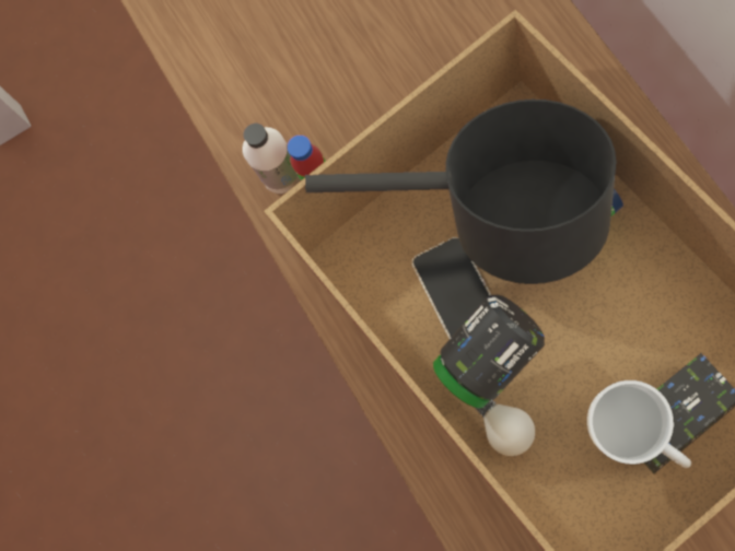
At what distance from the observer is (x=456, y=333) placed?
1.26 metres

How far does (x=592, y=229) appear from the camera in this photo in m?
1.23

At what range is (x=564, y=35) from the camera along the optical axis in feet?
4.87

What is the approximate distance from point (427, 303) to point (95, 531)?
3.862 ft

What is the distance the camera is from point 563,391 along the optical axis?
1.33 metres

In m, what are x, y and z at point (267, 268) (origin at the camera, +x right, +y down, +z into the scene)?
(-0.220, -0.016, 2.357)

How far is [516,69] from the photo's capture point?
1.43 m

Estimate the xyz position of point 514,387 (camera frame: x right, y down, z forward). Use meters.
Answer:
(0.186, 0.142, 1.343)

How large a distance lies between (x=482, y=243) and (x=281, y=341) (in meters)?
1.11

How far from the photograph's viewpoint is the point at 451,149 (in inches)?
50.28

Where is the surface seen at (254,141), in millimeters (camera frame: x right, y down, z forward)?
(-145, -172, 1369)

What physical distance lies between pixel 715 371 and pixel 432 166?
0.47m

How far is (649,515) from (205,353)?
126.8cm

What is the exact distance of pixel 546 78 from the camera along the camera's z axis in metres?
1.37

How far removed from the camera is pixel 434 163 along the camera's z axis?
1.46 metres

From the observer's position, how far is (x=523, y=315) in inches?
49.82

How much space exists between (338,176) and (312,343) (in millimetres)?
1070
